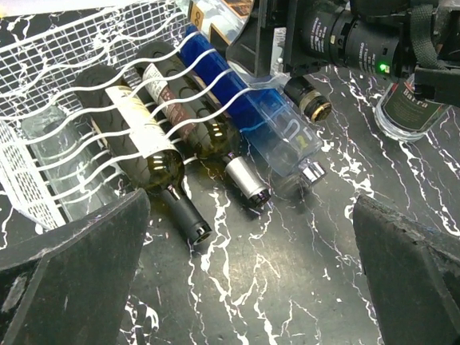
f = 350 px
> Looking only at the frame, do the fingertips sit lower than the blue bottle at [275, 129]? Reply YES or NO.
YES
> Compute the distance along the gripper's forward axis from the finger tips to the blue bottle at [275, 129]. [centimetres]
24.7
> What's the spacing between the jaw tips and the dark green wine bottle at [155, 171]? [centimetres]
31.1
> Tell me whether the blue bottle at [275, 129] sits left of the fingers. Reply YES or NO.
NO
